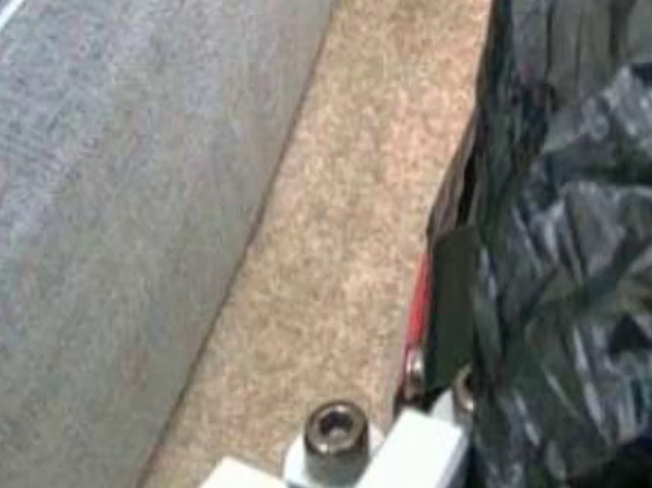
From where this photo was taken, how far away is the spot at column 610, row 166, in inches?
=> 2.8 inches
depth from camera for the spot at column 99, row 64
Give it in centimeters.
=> 28.4 centimeters
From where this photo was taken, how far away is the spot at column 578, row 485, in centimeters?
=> 7.0 centimeters
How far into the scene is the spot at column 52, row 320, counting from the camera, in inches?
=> 11.3 inches
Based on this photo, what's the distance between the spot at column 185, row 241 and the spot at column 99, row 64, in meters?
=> 0.100 meters
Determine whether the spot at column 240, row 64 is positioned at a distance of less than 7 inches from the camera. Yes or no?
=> no
